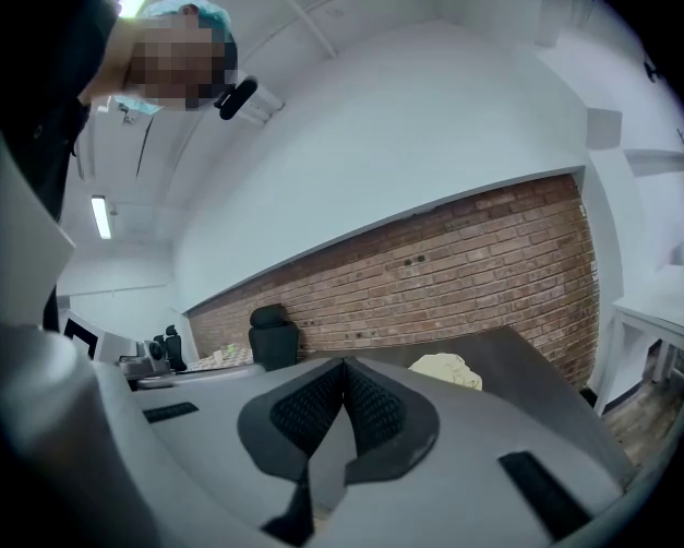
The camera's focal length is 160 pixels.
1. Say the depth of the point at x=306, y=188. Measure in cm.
approx. 92.4 cm
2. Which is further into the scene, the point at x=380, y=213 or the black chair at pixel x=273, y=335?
the black chair at pixel x=273, y=335
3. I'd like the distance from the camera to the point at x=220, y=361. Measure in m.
approx. 1.180 m
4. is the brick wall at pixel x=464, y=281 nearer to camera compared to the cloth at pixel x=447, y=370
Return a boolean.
false
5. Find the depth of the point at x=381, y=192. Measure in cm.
approx. 72.5 cm
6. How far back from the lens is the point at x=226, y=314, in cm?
approx. 175.0 cm
